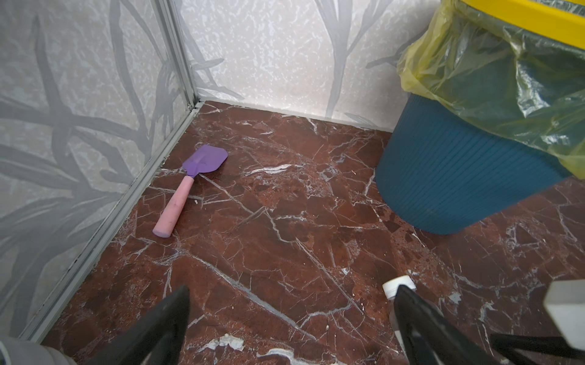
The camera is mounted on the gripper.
Moving straight along its axis, the tool tip reaches the level of the purple trowel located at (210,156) after 33.8 centimetres.
Measured against the claw, the purple trowel lies left.
